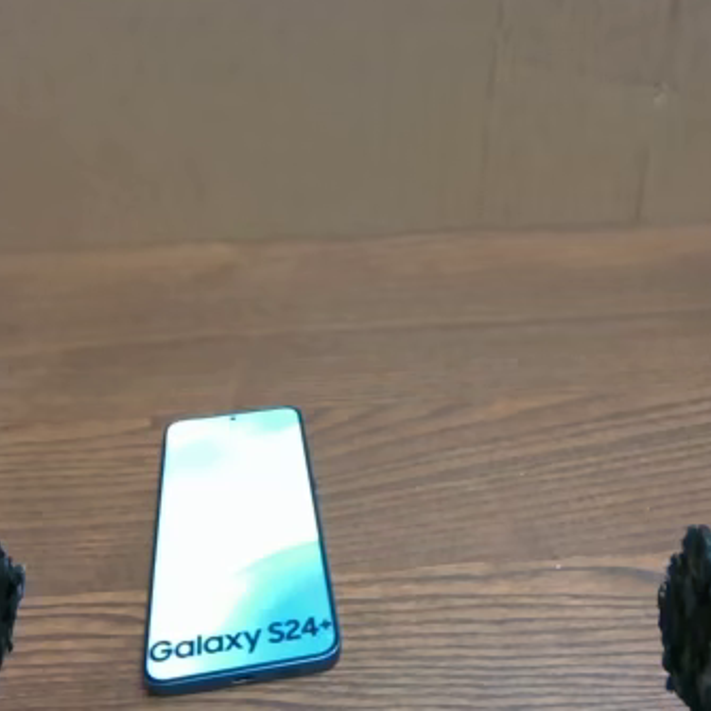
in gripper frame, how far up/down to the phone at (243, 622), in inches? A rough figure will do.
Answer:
6 inches down
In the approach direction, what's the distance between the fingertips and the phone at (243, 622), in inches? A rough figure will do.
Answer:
5 inches
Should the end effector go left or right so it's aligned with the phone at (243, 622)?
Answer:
Left
